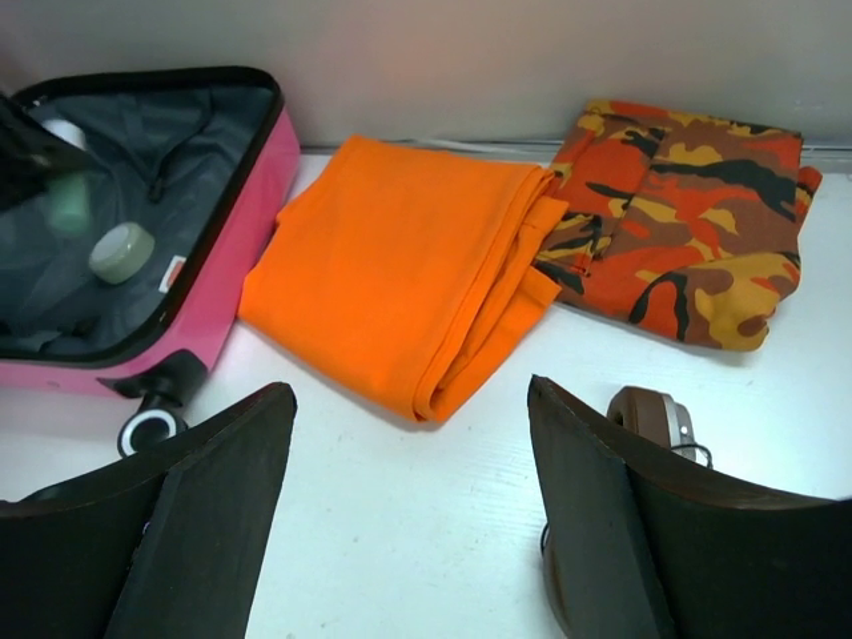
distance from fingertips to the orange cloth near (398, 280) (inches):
14.9
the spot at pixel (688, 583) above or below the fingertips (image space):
below
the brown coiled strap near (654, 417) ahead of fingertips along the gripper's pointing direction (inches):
4.0
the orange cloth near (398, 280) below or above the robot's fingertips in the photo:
above
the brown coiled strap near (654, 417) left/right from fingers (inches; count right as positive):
+6.4
